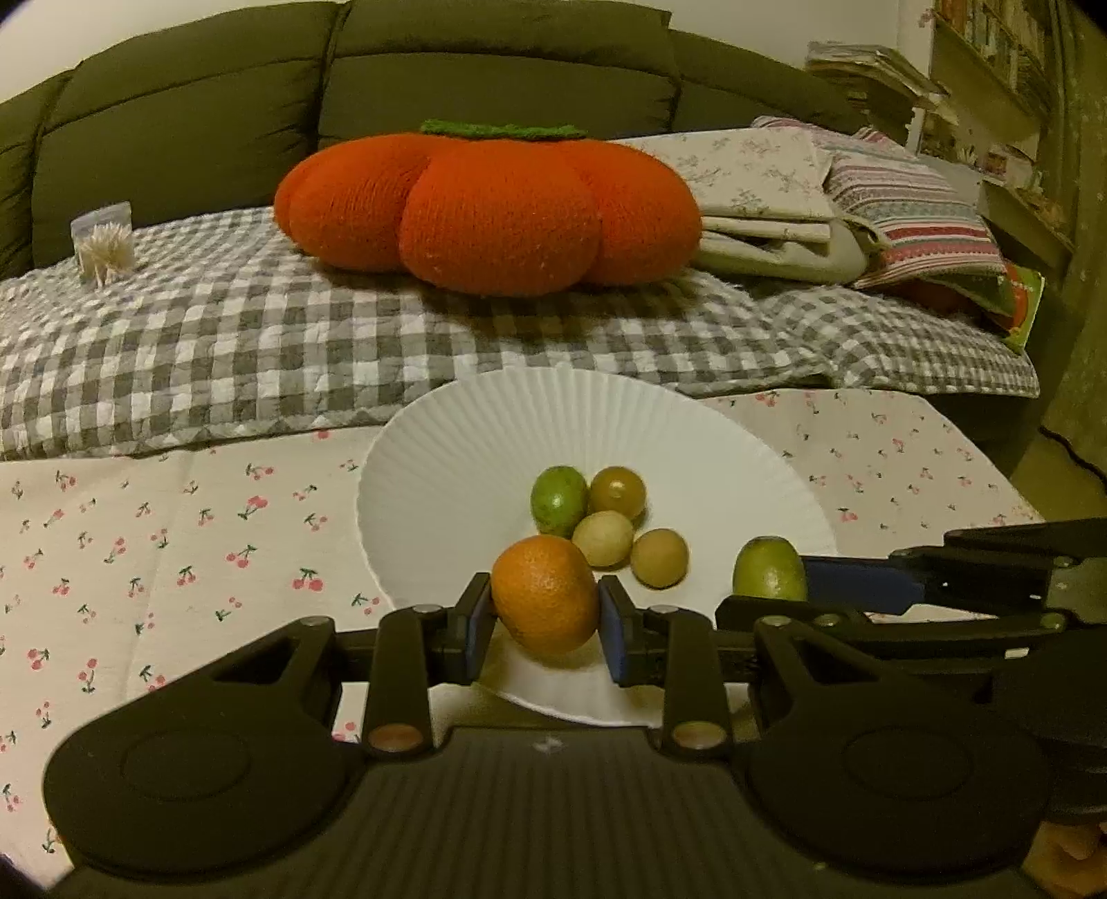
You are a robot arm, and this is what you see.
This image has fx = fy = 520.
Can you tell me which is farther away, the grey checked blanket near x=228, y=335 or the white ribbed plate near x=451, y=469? The grey checked blanket.
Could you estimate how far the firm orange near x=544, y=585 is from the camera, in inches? About 5.3 in.
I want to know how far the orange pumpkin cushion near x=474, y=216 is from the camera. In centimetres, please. About 27.7 cm.
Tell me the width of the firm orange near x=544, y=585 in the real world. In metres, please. About 0.028 m.
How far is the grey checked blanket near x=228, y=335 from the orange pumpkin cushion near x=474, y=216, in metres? About 0.173 m.
